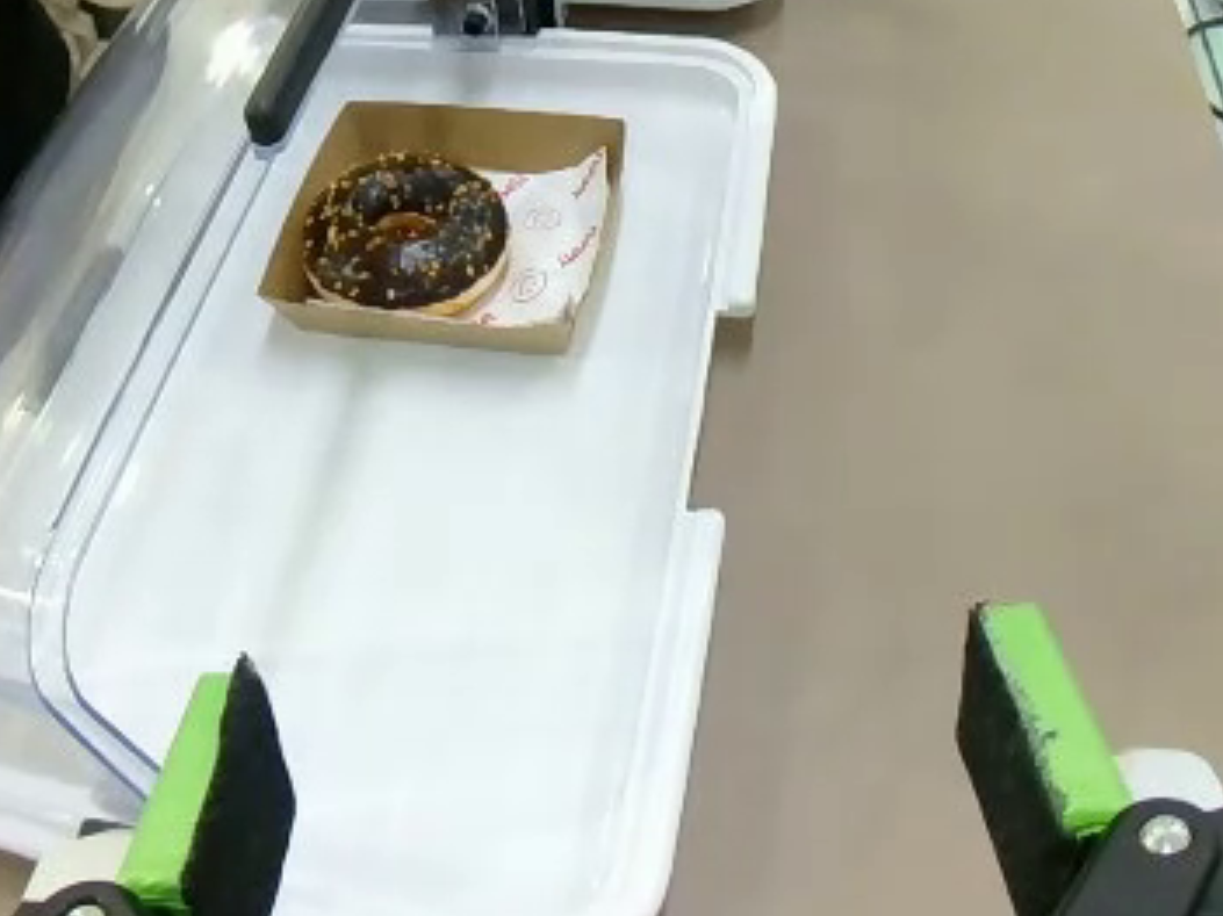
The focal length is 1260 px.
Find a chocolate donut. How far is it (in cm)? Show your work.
Position in the image: (409, 231)
Edges: (308, 222), (506, 242)
Size in pixels = √((506 − 308)² + (242 − 222)²) = 199 px
Physical size ≈ 9.1 cm
Depth = focal length × physical size ÷ size in pixels = 1260 × 9.1 ÷ 199 = 57.6 cm
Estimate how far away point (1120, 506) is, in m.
0.46
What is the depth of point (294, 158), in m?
0.62
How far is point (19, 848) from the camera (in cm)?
39.5
